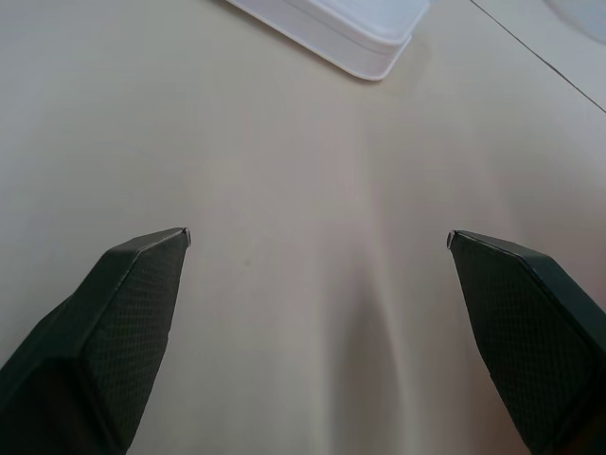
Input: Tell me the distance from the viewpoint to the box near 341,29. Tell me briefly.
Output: Looks like 17.1 centimetres.
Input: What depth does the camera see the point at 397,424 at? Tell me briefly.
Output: Around 10.7 centimetres.
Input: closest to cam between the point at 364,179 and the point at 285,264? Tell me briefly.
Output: The point at 285,264 is in front.
